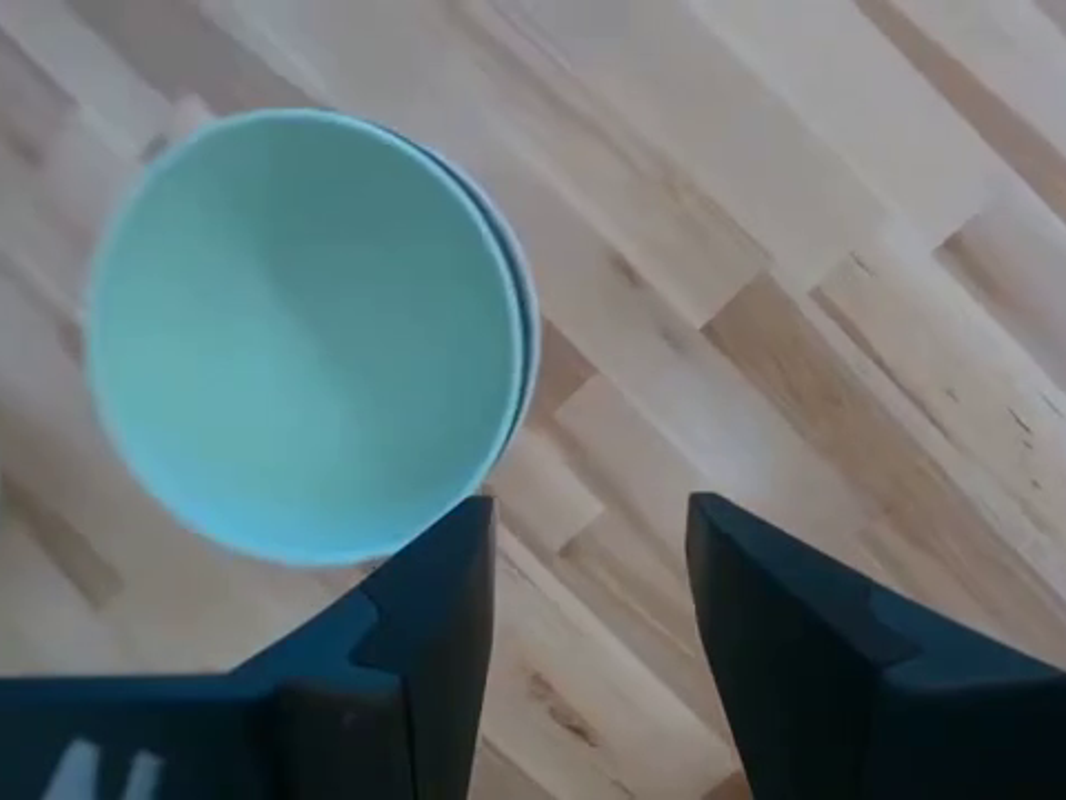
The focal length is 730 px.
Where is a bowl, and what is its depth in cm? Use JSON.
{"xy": [307, 363], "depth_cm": 28.7}
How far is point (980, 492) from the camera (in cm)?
32.0
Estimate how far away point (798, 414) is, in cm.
32.6
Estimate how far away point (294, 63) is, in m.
0.332
